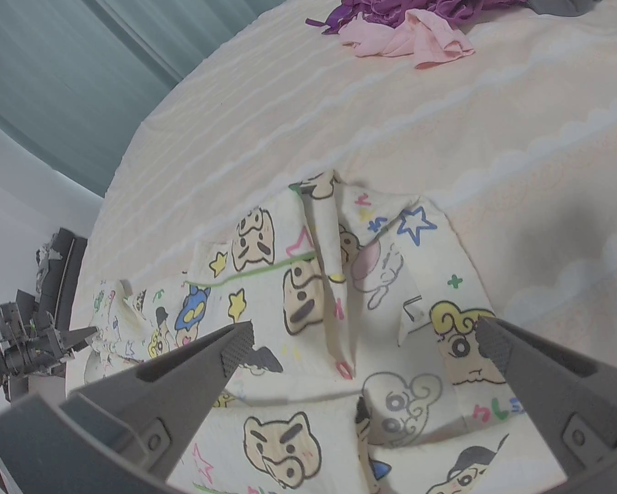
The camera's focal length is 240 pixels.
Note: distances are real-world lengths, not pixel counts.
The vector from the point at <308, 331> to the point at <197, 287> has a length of 14 centimetres.
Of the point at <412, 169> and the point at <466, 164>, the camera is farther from the point at <412, 169>.
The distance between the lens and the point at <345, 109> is 20 centimetres.
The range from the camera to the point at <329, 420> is 12 centimetres.
